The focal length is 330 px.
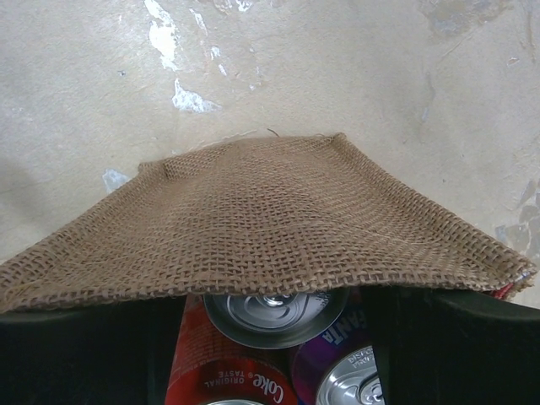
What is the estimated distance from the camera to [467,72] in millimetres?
228

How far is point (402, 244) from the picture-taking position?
96mm

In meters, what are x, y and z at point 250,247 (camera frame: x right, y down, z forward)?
(-0.007, 0.011, 0.093)

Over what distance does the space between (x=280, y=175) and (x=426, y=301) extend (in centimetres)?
7.5

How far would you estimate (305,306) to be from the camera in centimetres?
11.9

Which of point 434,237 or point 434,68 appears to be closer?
point 434,237

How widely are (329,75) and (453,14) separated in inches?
3.63

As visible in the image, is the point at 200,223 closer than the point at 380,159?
Yes

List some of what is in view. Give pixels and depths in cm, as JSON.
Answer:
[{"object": "Fanta can", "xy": [354, 375], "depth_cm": 13.2}, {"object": "Coke can", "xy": [224, 380], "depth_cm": 13.8}]

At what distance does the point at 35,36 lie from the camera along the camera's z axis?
7.15 inches

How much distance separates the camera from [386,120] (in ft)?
0.750

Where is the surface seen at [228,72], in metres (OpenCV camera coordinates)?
(-0.029, -0.083, 0.203)

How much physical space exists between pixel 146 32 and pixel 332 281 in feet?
0.604

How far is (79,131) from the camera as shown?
7.83 inches

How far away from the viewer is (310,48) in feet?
0.679

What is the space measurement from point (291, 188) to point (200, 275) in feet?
0.180

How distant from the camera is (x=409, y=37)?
0.706ft

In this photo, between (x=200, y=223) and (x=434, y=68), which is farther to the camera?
(x=434, y=68)
